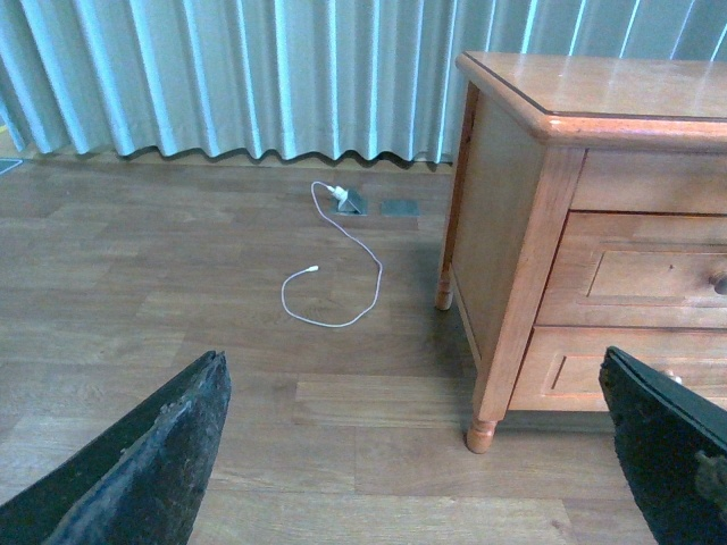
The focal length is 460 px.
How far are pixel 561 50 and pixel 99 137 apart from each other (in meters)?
1.692

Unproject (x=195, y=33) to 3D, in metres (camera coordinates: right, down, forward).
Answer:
(-0.543, -0.798, 1.458)

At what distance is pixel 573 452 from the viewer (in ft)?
2.293

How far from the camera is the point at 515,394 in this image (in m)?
0.605

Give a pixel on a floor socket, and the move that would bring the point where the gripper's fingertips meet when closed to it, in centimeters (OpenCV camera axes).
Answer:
(353, 203), offset (-3.9, -26.0, 133.7)

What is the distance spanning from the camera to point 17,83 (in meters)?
1.571

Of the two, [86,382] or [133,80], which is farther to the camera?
[133,80]

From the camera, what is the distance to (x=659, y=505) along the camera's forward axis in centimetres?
8.0

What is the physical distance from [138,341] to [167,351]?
0.076m

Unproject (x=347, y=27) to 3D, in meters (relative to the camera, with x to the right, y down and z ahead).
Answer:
(-0.054, -0.831, 1.488)

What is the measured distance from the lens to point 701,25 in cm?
147.1

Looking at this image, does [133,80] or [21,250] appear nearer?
[21,250]

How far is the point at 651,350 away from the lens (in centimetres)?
55.0

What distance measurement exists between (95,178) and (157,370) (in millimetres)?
1120

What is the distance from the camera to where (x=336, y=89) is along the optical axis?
158.0cm

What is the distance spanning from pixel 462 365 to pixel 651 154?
53.8 centimetres

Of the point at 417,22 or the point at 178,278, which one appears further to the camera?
the point at 417,22

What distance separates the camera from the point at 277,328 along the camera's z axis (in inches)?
37.31
